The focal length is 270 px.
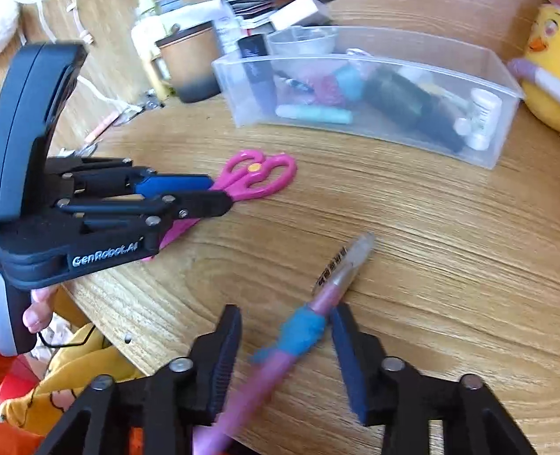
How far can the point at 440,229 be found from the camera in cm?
14.6

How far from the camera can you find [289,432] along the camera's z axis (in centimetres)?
9.4

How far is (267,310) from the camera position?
0.447 ft

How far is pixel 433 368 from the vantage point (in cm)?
9.8

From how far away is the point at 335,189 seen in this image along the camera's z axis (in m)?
0.18

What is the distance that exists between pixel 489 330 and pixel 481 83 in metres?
0.15

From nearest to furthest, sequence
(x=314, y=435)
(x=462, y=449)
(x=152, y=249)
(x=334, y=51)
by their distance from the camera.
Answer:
(x=462, y=449) → (x=314, y=435) → (x=152, y=249) → (x=334, y=51)

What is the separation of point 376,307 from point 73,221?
151mm

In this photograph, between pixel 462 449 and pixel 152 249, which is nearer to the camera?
pixel 462 449

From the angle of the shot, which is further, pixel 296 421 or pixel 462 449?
pixel 296 421

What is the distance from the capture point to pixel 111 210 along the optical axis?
0.386ft

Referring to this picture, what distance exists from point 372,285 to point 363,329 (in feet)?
0.08

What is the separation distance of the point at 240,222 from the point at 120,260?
0.09 meters

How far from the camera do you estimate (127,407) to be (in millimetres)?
59

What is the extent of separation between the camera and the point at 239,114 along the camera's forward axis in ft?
0.87

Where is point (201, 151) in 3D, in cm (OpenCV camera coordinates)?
(-7.8, -7.8, 26.0)

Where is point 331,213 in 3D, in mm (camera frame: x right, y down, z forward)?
(33, -9, 171)
